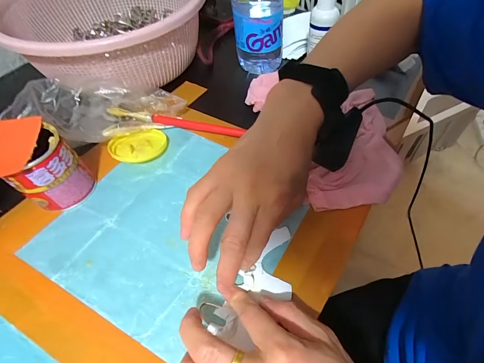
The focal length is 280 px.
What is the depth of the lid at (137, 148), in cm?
34.9
